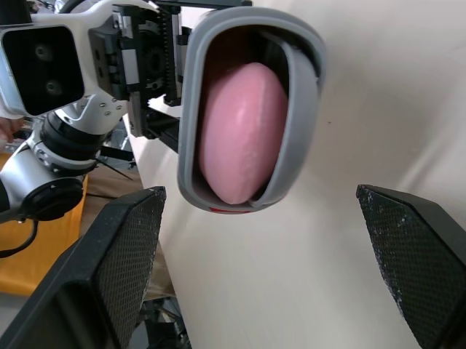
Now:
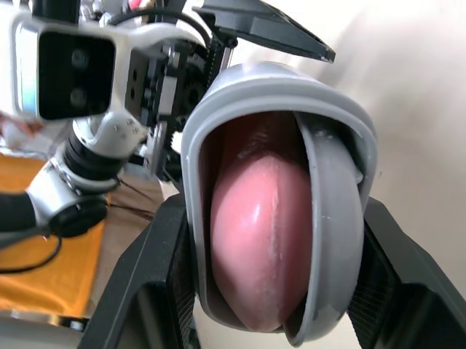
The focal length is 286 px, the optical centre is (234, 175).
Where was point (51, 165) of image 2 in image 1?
[26, 146]
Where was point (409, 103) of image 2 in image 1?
[354, 47]
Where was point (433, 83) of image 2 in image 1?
[372, 26]
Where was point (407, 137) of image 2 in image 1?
[353, 78]
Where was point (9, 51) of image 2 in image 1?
out of view
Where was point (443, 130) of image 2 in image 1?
[381, 66]
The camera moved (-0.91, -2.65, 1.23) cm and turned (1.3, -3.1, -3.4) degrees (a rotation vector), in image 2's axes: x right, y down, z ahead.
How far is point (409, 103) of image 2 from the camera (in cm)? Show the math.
Same point in image 1: (354, 47)
Lens distortion: small
Without the rotation = (354, 47) rotated by (-1.3, 3.1, 3.4) degrees = (379, 59)
Parallax in y = 59 - 103 = -44 px
Pixels from centre = 59 - 175 = -116 px
Depth = (focal length * move down - pixels from centre * move ahead) / parallax = (286 * (-2.65) - (-116) * 1.23) / (-44) = (-757.9 - (-142.68)) / (-44) = -615.22 / (-44) = 14.0 cm
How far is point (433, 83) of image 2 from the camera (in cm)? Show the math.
Same point in image 1: (372, 26)
Lens distortion: small
Without the rotation = (372, 26) rotated by (-1.3, 3.1, 3.4) degrees = (399, 39)
Parallax in y = 39 - 83 = -44 px
Pixels from centre = 39 - 175 = -136 px
Depth = (focal length * move down - pixels from centre * move ahead) / parallax = (286 * (-2.65) - (-136) * 1.23) / (-44) = (-757.9 - (-167.28)) / (-44) = -590.62 / (-44) = 13.4 cm
